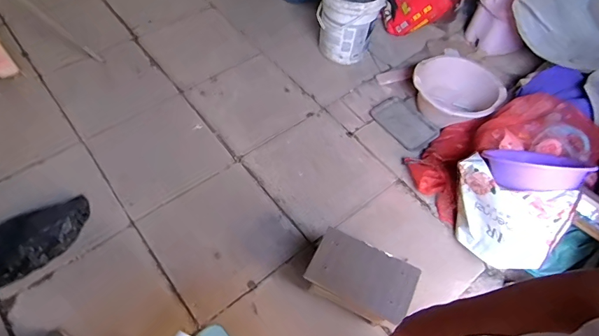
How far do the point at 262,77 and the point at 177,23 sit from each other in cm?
68.3

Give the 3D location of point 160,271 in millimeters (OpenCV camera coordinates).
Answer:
(-539, 402, 1522)

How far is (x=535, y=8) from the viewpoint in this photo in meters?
2.004

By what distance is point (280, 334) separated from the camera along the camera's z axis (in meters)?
1.422

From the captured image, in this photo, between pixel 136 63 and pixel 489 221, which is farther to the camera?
pixel 136 63

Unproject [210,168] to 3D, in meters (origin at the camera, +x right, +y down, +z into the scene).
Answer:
(-0.412, 0.003, 1.822)

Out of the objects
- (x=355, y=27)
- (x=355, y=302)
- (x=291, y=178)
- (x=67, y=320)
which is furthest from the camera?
(x=355, y=27)

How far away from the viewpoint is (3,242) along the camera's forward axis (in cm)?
156.5

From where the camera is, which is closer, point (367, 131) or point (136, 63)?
point (367, 131)

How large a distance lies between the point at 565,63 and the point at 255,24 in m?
1.718

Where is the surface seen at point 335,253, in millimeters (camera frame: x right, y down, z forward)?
(125, 296, 1360)

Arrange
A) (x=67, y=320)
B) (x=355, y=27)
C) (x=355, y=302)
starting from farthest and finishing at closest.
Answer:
(x=355, y=27), (x=67, y=320), (x=355, y=302)

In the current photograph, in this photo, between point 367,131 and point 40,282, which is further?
point 367,131

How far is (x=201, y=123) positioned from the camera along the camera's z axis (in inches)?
76.07

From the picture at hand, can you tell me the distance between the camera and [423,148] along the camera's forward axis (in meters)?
1.932

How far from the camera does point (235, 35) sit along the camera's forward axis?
2298mm

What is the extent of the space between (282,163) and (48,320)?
1091 millimetres

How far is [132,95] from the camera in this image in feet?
6.650

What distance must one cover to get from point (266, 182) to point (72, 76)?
3.974 ft

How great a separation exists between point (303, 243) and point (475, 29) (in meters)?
1.732

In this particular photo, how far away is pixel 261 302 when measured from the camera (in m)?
1.473

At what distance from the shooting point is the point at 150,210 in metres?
1.683

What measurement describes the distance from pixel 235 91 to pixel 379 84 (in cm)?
79.9
